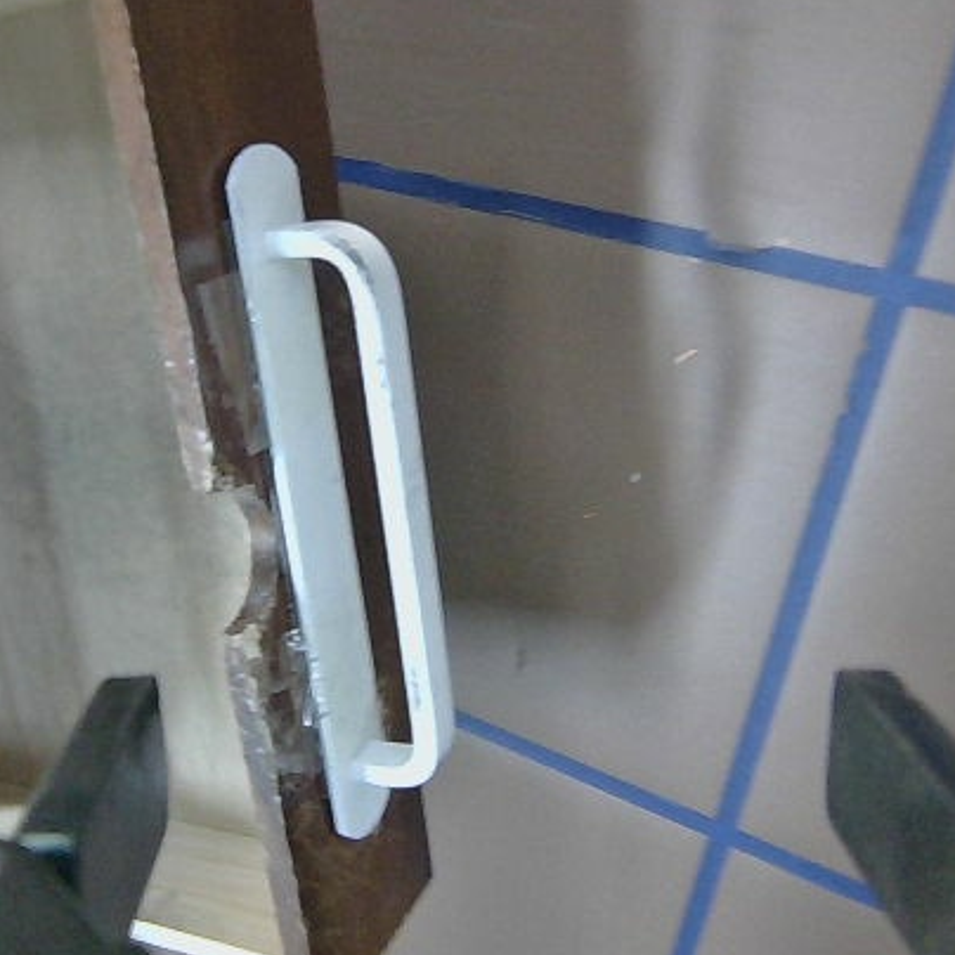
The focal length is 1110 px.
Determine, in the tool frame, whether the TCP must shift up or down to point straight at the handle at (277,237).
Up

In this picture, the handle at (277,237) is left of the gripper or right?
Left

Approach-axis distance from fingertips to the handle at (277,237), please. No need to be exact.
Roughly 13 cm

